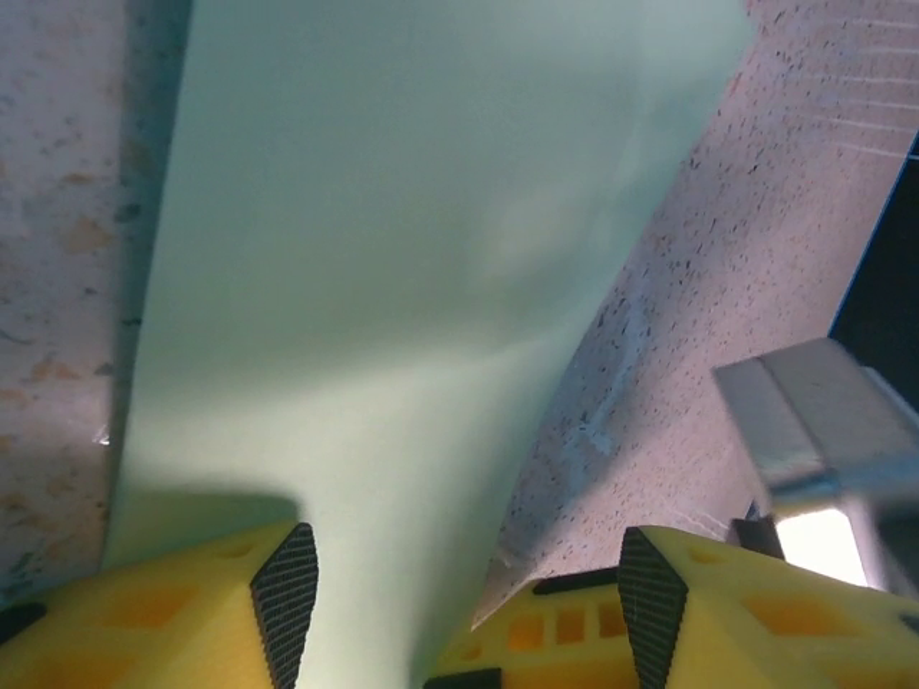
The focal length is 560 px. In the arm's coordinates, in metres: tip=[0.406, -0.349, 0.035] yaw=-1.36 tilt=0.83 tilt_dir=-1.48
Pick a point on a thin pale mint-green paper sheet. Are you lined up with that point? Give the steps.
Thin pale mint-green paper sheet: pixel (417, 185)
Where the gripper would land if lowered straight down: (383, 483)
Error right in the image ≈ 0.011 m
Error up in the image ≈ 0.054 m
Image right, in the arm's axes = (cos(yaw), sin(yaw)) = (cos(-1.36), sin(-1.36)) = (0.209, -0.978)
Image up, in the arm's axes = (-sin(yaw), cos(yaw)) = (0.978, 0.209)
Move = error right × image right + error up × image up = 0.011 × (0.209, -0.978) + 0.054 × (0.978, 0.209) = (0.055, 0.001) m
Target = tip + move = (0.406, -0.349) + (0.055, 0.001) = (0.461, -0.348) m
Distance to move = √(0.055² + 0.001²) = 0.055 m
Lined up (within 0.02 m)? 0.055 ≥ 0.02, so no
